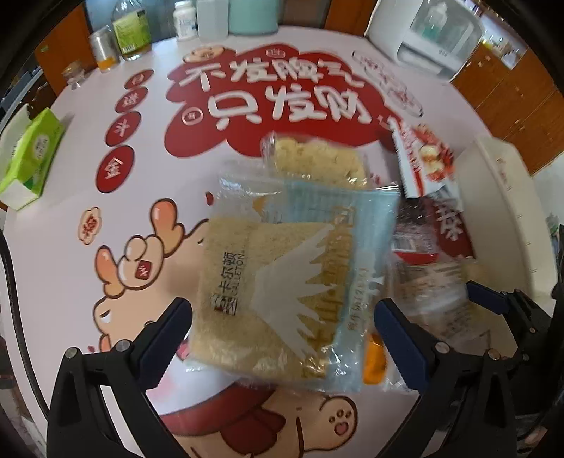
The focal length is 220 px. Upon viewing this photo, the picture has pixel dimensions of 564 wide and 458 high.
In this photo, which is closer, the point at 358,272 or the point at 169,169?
the point at 358,272

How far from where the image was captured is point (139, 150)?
0.183 m

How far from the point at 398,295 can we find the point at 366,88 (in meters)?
0.314

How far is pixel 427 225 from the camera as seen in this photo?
0.638ft

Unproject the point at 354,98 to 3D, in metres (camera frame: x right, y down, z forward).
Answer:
(0.105, -0.198, 0.248)

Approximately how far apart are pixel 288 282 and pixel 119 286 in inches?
5.67

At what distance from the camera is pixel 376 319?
0.101 metres

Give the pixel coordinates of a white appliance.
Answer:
(437,38)

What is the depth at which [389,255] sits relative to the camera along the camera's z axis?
0.149 meters

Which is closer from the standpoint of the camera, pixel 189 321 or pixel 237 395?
pixel 189 321

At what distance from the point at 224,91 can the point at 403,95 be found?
310 millimetres

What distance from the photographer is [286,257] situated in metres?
0.122

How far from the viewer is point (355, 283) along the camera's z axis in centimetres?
11.5

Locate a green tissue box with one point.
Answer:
[31, 158]

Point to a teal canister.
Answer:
[252, 17]

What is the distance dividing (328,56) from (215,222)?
382 millimetres

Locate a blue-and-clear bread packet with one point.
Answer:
[282,282]

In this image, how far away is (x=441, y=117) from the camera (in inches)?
11.23

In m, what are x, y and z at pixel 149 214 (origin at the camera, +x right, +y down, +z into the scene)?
(-0.115, -0.021, 0.165)

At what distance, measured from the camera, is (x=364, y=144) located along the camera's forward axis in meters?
0.219

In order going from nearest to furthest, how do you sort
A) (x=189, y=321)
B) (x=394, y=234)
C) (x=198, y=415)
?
1. (x=189, y=321)
2. (x=198, y=415)
3. (x=394, y=234)
